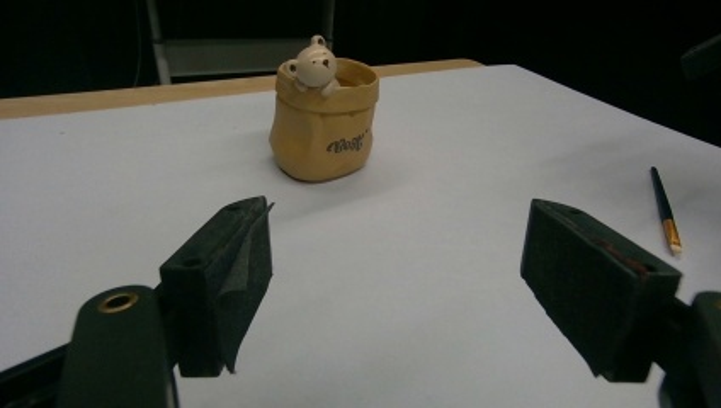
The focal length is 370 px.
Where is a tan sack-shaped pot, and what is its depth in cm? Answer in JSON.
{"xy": [322, 131], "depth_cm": 27.0}
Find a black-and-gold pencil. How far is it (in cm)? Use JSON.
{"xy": [662, 199], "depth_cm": 33.5}
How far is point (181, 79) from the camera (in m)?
1.576
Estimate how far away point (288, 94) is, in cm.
26.2
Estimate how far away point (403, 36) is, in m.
1.724
